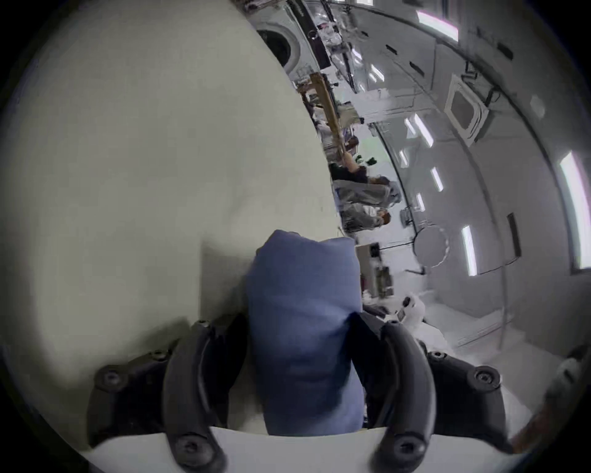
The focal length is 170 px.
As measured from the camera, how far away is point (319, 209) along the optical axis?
423 mm

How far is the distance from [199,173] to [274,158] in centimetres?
14.6

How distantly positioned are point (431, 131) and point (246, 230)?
8.439 m

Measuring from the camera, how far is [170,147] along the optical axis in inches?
2.88

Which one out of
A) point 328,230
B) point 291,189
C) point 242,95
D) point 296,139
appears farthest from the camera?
point 328,230

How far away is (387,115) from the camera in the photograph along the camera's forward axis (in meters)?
5.079

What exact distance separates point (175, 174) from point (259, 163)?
0.111m

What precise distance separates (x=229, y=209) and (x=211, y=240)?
0.098 feet

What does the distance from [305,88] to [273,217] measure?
1371 mm

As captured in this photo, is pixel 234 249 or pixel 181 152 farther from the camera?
pixel 234 249

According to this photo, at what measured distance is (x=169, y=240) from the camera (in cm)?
6.8

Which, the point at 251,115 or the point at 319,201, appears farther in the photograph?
the point at 319,201

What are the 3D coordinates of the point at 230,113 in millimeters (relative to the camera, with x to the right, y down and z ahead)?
(-63, -120, 135)

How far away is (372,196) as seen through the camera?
4.619ft

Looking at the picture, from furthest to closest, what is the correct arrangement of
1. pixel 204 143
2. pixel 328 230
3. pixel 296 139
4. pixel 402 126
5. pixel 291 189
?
1. pixel 402 126
2. pixel 328 230
3. pixel 296 139
4. pixel 291 189
5. pixel 204 143

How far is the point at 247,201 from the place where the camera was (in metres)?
0.140

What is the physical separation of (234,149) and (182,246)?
101 mm

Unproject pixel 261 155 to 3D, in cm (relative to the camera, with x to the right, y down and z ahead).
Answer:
(-3.9, -9.2, 18.2)

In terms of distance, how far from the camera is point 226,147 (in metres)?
0.123

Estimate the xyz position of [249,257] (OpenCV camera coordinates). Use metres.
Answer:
(-0.035, 0.016, 0.128)

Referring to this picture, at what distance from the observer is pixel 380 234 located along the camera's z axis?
7102 millimetres

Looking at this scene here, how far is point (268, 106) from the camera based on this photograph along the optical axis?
0.808 feet

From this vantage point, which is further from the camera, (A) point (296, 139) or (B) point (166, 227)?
(A) point (296, 139)
